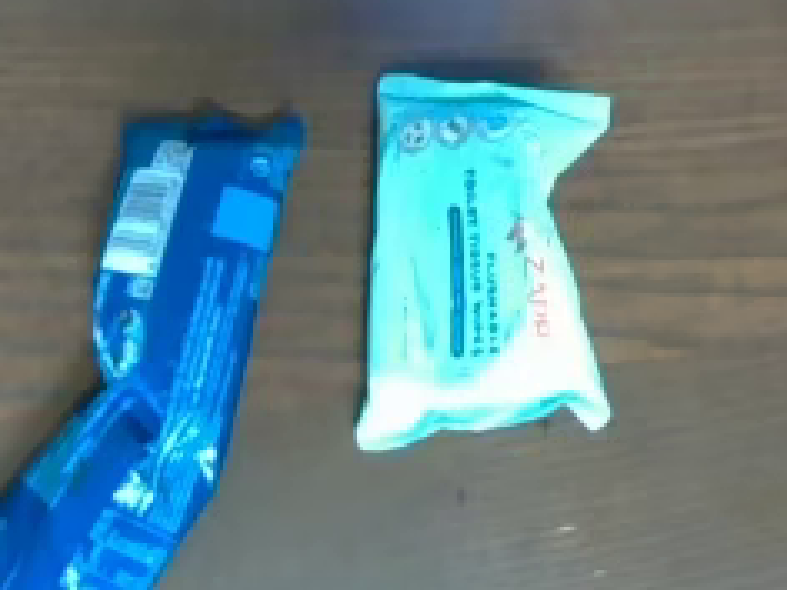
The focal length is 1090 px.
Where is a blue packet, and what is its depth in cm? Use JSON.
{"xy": [91, 525], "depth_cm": 30.5}
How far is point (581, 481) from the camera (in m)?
0.375
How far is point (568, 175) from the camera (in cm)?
41.0
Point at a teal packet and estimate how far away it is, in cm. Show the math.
Pixel: (481, 361)
Endpoints: (483, 85), (483, 428)
Size in the image = 428 - 85 = 343 px
True size ≈ 11.8 cm
Depth = focal length × true size / size in the image = 1090 × 11.8 / 343 = 37.5 cm
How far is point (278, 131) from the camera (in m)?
0.374
